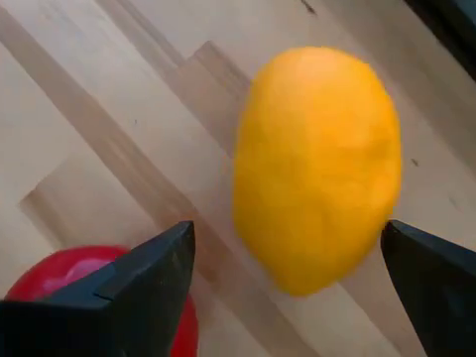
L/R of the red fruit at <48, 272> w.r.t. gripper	left
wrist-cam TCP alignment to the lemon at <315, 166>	0.2 inches right, 1.0 inches up
